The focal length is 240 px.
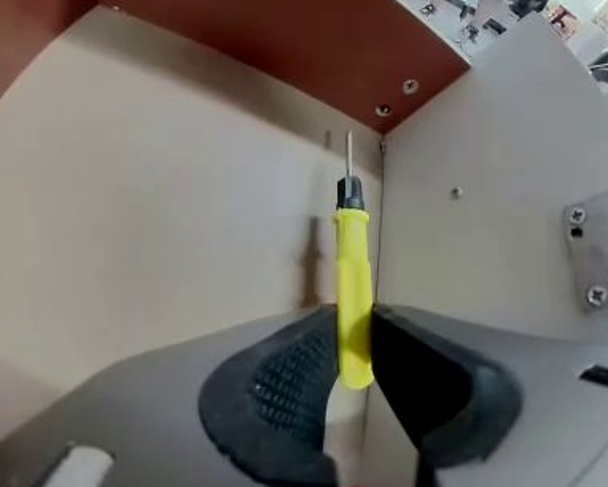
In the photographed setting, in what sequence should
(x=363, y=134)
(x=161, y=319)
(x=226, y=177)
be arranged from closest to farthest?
1. (x=161, y=319)
2. (x=226, y=177)
3. (x=363, y=134)

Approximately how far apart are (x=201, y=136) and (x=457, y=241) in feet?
0.510

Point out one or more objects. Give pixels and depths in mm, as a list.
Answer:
- screwdriver (352, 263): 121 mm

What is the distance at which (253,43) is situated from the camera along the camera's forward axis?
0.421 feet

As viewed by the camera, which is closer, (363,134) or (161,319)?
(161,319)

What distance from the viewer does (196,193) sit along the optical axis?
125 millimetres

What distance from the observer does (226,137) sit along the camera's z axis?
13.5cm

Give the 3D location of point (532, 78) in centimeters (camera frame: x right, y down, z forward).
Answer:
(11.9, -8.2, 7.1)

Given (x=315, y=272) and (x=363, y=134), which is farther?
(x=363, y=134)

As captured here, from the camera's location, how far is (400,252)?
14.8 centimetres

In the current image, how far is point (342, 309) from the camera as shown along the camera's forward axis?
119mm

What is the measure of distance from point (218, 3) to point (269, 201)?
13.1 centimetres

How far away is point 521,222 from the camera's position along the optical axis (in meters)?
0.080

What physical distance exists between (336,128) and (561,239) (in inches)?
6.24

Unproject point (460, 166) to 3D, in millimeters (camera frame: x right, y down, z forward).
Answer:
(89, -42, 114)

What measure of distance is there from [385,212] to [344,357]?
4.01 inches

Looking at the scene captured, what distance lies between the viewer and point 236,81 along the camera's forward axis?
14.1cm

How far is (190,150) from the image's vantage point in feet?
0.414
